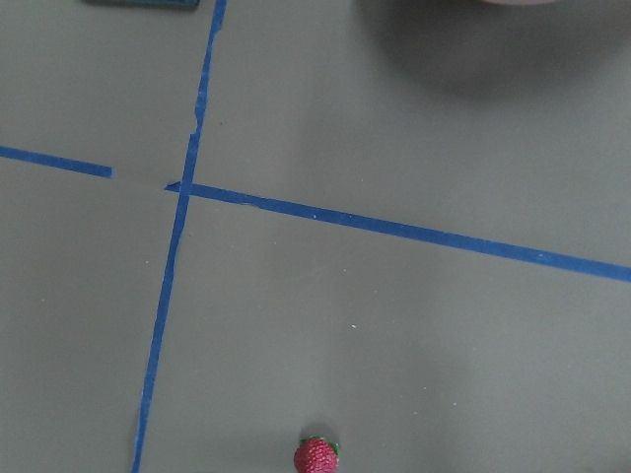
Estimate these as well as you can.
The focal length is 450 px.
Taking depth into account, point [93, 81] and point [335, 49] are 21.6 cm apart.
The camera's distance to point [335, 49] comes out to 35.3 cm.
The range from the camera to point [93, 81] is 39.9 cm.
The distance between the lens and point [126, 234] is 39.4 cm.
The scene depth at point [533, 128] is 32.4 cm.
A string stretched from point [615, 181] to point [300, 119] would measure 23.1 cm.
